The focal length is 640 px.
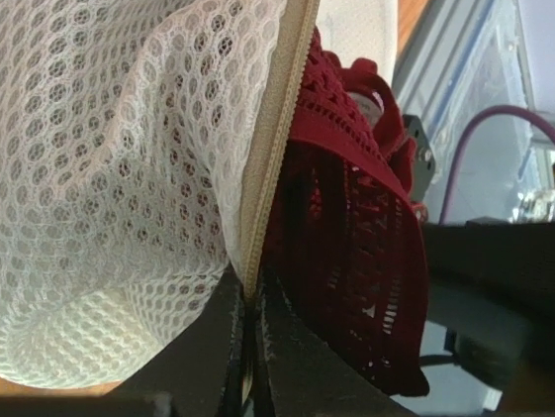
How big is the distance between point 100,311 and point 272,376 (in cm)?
7.9

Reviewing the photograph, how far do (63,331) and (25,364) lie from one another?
0.049ft

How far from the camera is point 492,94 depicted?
23.64 inches

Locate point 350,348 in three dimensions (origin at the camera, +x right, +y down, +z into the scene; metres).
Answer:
(0.016, 0.030, 0.141)

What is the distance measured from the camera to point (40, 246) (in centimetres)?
12.9

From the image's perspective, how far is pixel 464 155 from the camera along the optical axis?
575 millimetres

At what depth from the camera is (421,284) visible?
13.8 centimetres

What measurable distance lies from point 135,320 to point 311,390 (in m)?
0.086

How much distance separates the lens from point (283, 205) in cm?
13.8

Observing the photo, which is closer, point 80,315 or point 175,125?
point 175,125

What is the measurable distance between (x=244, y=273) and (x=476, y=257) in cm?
5.1

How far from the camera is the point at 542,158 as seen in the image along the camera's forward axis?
0.774 metres

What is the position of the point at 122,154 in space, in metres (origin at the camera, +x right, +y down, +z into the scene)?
(-0.029, -0.010, 0.119)

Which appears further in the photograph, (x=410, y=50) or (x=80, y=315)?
(x=410, y=50)

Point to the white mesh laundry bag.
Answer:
[43, 100]

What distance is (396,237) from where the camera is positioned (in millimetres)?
136

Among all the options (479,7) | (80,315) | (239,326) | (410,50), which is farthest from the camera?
(479,7)

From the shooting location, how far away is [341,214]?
0.136 meters
